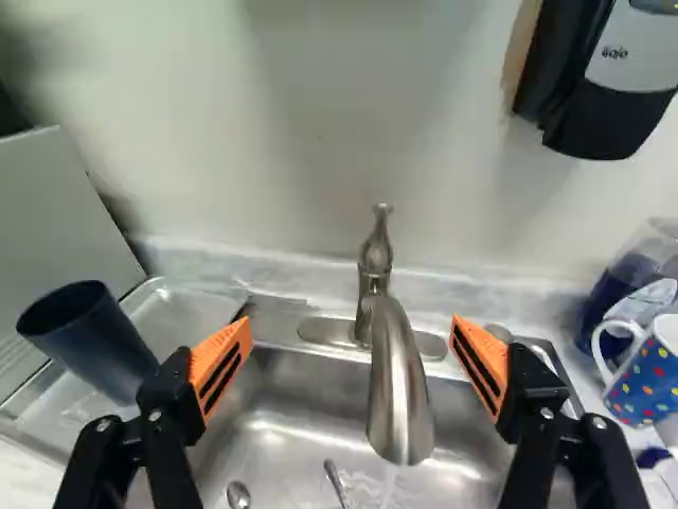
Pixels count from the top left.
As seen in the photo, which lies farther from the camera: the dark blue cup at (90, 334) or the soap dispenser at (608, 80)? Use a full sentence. Between the dark blue cup at (90, 334) and the soap dispenser at (608, 80), the one lying at greater depth is the dark blue cup.
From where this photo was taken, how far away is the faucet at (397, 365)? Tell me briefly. The faucet at (397, 365) lies at roughly 191mm from the camera.
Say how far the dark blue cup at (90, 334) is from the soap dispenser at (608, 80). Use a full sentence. Measured point to point, the dark blue cup at (90, 334) and the soap dispenser at (608, 80) are 564mm apart.
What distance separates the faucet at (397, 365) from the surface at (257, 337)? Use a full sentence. A string stretched from the faucet at (397, 365) to the surface at (257, 337) would measure 334mm.
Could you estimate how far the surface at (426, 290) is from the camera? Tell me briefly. Measured from the camera, the surface at (426, 290) is 467mm away.
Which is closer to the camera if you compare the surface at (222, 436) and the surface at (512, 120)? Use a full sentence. When the surface at (222, 436) and the surface at (512, 120) are compared by distance to the camera, the closer is the surface at (512, 120).
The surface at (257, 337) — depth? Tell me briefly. The surface at (257, 337) appears at a camera distance of 454mm.
